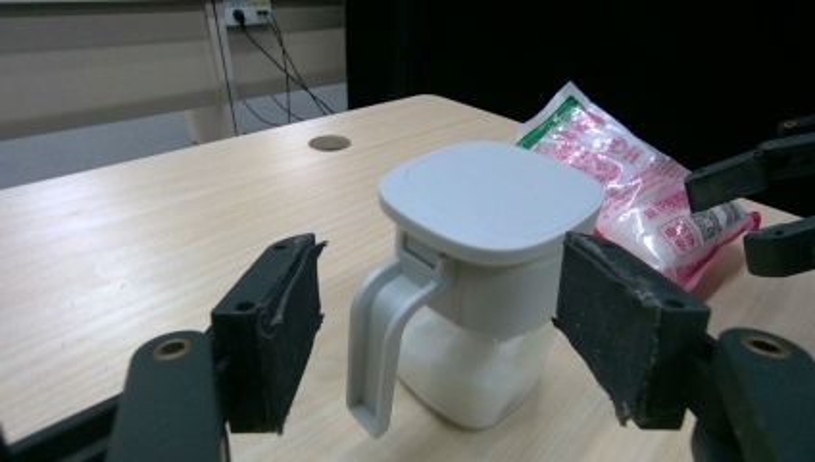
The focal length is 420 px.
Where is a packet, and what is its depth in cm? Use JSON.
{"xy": [675, 237], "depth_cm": 27.8}
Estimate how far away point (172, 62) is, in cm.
141.0
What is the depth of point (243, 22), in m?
1.475
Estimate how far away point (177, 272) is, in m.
0.285
